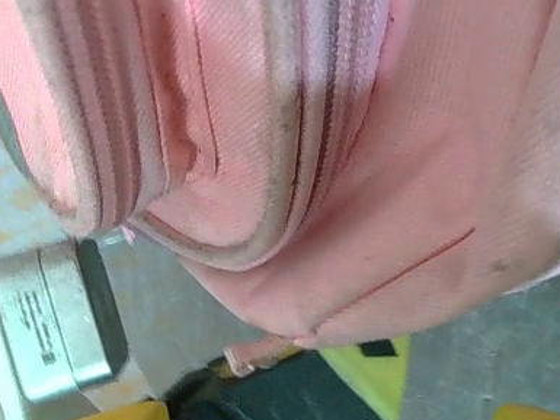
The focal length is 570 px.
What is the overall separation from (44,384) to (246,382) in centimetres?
5.3

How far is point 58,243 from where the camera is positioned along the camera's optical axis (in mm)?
163

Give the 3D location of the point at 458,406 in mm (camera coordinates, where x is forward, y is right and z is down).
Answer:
(236, 77, 84)

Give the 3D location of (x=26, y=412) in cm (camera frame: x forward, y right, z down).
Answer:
(15.3, -6.6, 5.3)

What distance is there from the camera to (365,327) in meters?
0.10

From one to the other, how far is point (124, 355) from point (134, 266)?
43.6 centimetres

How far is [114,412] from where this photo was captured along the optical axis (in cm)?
8.8

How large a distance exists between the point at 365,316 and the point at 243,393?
78 millimetres

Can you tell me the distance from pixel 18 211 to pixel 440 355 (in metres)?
0.79

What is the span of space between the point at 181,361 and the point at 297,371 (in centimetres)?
44.5

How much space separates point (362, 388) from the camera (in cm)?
16.9

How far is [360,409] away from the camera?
0.550ft

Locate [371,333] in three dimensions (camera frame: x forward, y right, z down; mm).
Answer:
(96, 16, 21)

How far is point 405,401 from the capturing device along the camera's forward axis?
0.27 meters

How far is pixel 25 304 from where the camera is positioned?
15.6 centimetres

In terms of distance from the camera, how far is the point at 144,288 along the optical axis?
594mm

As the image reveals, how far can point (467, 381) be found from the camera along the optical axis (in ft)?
0.74

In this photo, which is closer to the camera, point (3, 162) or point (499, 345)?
point (499, 345)

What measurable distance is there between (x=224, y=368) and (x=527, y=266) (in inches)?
5.08
